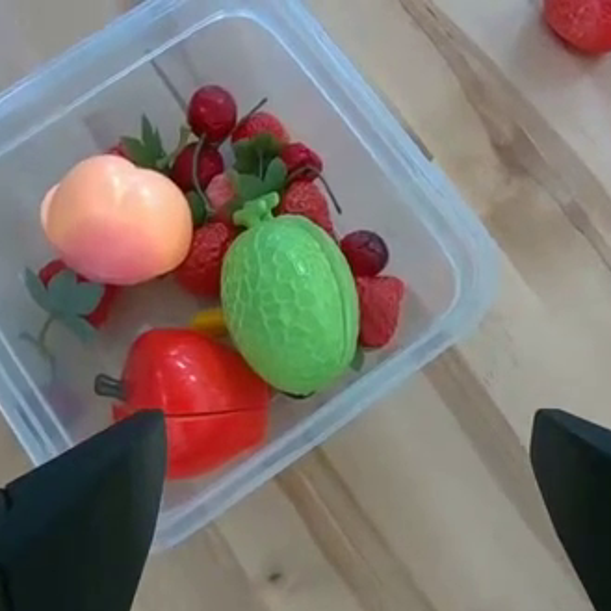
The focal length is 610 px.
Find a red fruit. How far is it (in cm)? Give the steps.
Position in the image: (379, 288)
Edges: (380, 277), (380, 346)
Span in the image = 346 - 277 = 69 px
True span ≈ 2.9 cm
Depth = focal length × true span / span in the image = 610 × 2.9 / 69 = 25.6 cm
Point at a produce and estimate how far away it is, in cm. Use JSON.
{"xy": [190, 379], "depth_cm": 22.1}
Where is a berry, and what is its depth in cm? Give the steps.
Position in the image: (197, 272)
Edges: (194, 294), (215, 221)
Span in the image = √((215 - 194)² + (294 - 221)²) = 76 px
True span ≈ 3.2 cm
Depth = focal length × true span / span in the image = 610 × 3.2 / 76 = 25.7 cm
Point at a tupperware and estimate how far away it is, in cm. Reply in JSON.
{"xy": [247, 45], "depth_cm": 29.8}
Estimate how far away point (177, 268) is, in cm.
25.1
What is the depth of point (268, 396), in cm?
23.8
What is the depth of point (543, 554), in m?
0.259
